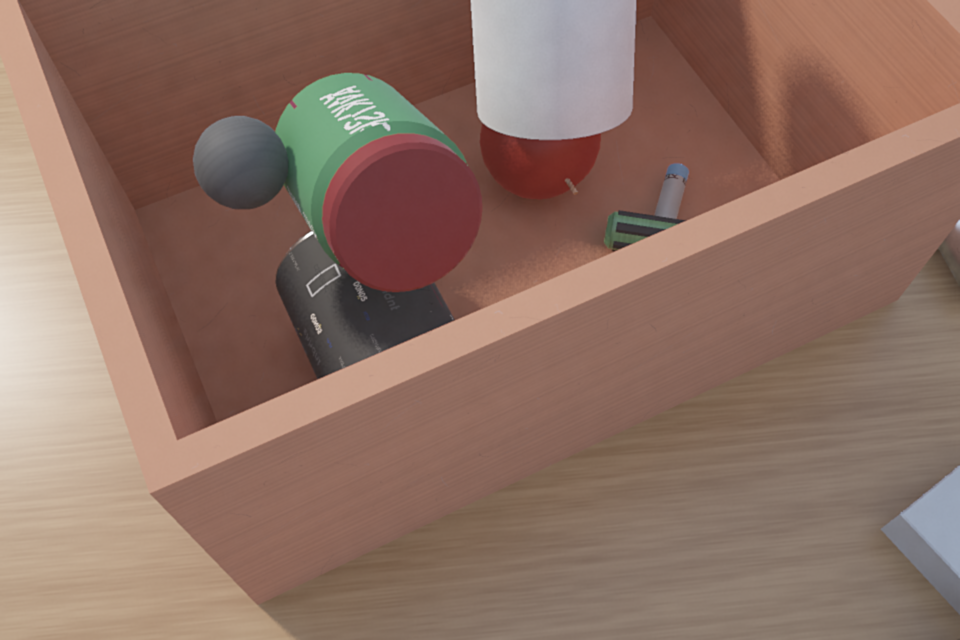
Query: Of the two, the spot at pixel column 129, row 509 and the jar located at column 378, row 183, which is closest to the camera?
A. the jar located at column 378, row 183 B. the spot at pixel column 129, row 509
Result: A. the jar located at column 378, row 183
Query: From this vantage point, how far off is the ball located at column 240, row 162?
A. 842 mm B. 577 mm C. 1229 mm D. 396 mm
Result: D. 396 mm
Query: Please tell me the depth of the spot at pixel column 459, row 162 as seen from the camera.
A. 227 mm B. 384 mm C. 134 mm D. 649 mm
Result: B. 384 mm
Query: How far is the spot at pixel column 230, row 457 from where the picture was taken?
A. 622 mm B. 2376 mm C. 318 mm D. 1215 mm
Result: C. 318 mm
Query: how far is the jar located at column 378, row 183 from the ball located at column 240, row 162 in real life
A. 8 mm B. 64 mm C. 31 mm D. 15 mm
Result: B. 64 mm
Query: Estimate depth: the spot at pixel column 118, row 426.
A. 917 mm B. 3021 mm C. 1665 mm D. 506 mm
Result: D. 506 mm
